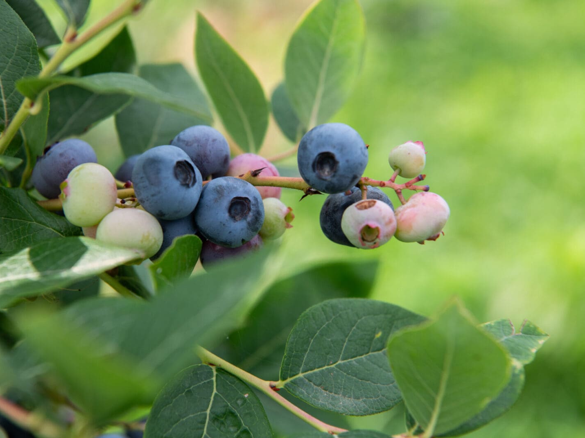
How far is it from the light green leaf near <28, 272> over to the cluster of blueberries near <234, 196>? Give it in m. I get 0.049 meters.
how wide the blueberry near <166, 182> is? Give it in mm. Approximately 16 millimeters.
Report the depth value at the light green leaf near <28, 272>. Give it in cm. It's 16.3 centimeters away.
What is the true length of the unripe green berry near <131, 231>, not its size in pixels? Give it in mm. 14 millimeters end to end.
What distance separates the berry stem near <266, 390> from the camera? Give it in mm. It's about 198 millimeters away.
